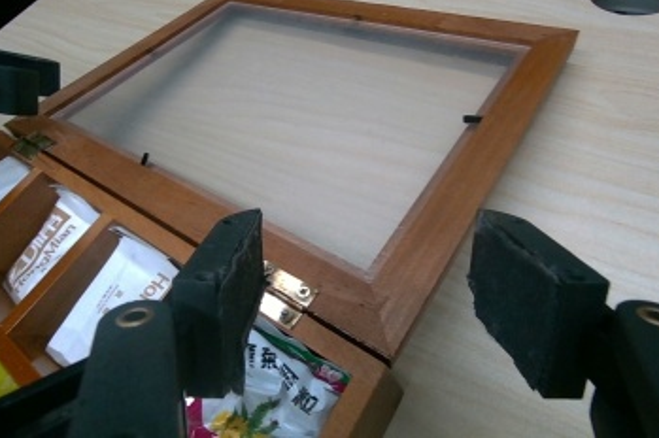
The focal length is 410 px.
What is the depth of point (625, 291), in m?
0.154
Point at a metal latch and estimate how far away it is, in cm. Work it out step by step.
Location: (289, 295)
Opposite edges: (269, 315), (292, 276)
Apparent size = sqrt((292 - 269)^2 + (315 - 276)^2) = 45 px
Real size ≈ 1.4 cm
Distance from the camera = focal length * real size / apparent size = 410 * 1.4 / 45 = 12.8 cm
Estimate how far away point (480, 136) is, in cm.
16.8
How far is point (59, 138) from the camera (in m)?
0.217
